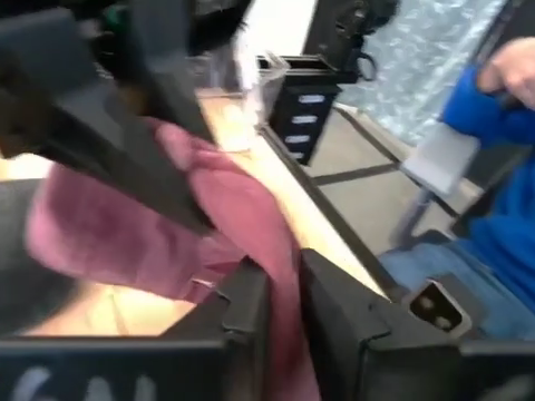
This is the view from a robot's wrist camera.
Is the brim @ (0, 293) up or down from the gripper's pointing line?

down

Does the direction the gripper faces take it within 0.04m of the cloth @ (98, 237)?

no

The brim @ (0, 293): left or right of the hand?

left

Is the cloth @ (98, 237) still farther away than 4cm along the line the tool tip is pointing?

no

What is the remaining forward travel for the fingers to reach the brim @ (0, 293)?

~10.4cm

